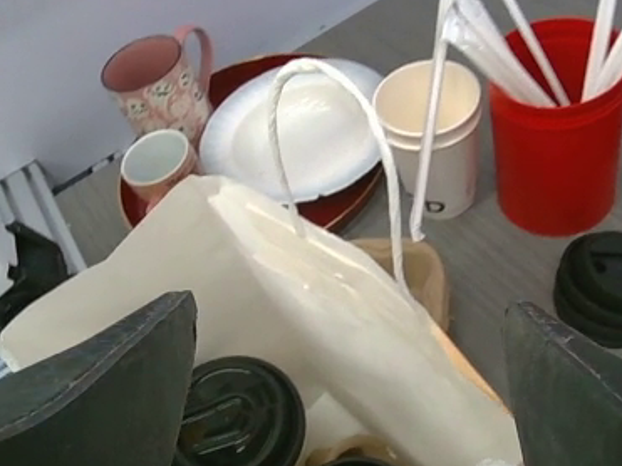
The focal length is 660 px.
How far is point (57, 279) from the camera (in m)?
0.519
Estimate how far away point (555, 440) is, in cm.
11.1
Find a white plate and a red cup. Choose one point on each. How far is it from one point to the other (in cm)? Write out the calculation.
White plate: pixel (327, 139), depth ≈ 68.5 cm
Red cup: pixel (559, 155), depth ≈ 49.6 cm
Offset in the image plane ≈ 18.8 cm
Depth offset = 68.5 - 49.6 = 18.9 cm
Total distance = sqrt(offset in the image plane^2 + depth offset^2) = sqrt(18.8^2 + 18.9^2) = 26.7 cm
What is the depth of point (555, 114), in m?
0.468
